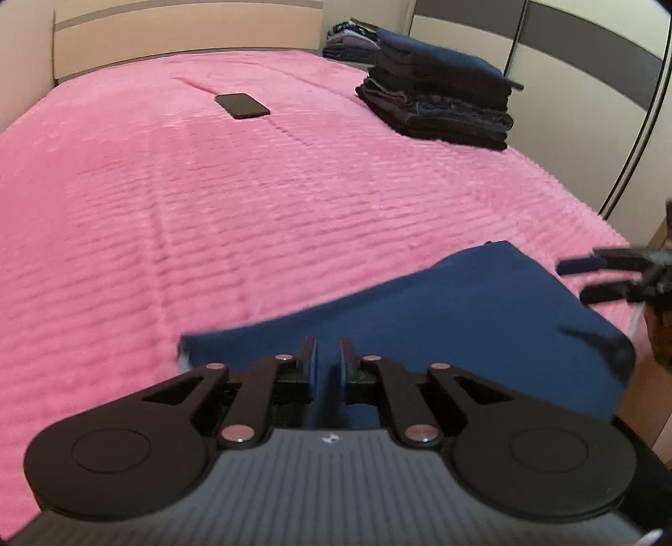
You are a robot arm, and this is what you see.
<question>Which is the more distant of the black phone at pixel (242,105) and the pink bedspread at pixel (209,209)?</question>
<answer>black phone</answer>
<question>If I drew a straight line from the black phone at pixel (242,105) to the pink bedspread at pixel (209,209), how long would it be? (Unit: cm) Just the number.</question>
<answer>36.8</answer>
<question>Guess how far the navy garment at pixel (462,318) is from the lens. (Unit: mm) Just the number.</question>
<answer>197</answer>
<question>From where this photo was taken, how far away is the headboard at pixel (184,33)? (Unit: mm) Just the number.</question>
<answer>1082</answer>
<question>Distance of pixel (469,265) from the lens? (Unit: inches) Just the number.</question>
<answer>10.0</answer>
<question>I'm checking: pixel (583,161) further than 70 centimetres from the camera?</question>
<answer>Yep</answer>
